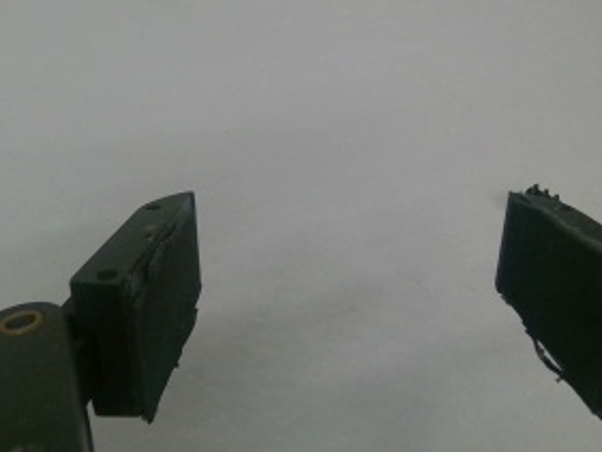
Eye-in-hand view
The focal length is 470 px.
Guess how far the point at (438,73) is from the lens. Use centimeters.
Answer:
20.1 cm
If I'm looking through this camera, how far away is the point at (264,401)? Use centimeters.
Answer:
11.8 cm
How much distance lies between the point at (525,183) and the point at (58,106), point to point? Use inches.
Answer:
6.7 in
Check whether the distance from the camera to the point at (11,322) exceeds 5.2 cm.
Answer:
Yes
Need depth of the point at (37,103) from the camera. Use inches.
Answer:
6.3 in
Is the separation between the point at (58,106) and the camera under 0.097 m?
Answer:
No
